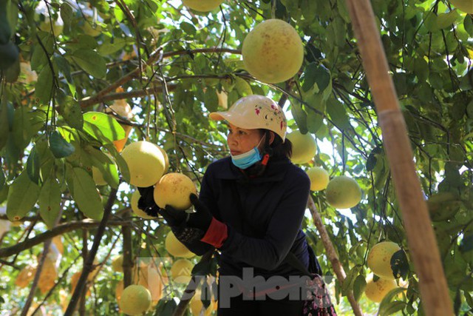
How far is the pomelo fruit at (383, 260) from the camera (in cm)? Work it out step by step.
Opposite edges: (387, 241), (379, 277)
Actual size ≈ 14.5 cm
Size in the image = sqrt((387 - 379)^2 + (277 - 241)^2) = 37 px
Focal length ≈ 580 px
Depth = focal length * actual size / size in the image = 580 * 14.5 / 37 = 227.3 cm
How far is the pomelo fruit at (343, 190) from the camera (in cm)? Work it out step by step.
Opposite edges: (325, 192), (361, 192)
Actual size ≈ 17.9 cm
Size in the image = 361 - 325 = 36 px
Depth = focal length * actual size / size in the image = 580 * 17.9 / 36 = 288.4 cm
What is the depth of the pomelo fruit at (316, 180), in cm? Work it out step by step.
Opposite edges: (317, 166), (317, 191)
Actual size ≈ 13.0 cm
Size in the image = 191 - 166 = 25 px
Depth = focal length * actual size / size in the image = 580 * 13.0 / 25 = 301.6 cm
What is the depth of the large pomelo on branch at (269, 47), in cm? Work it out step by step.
Opposite edges: (272, 18), (272, 84)
Actual size ≈ 20.6 cm
Size in the image = 84 - 18 = 66 px
Depth = focal length * actual size / size in the image = 580 * 20.6 / 66 = 181.0 cm
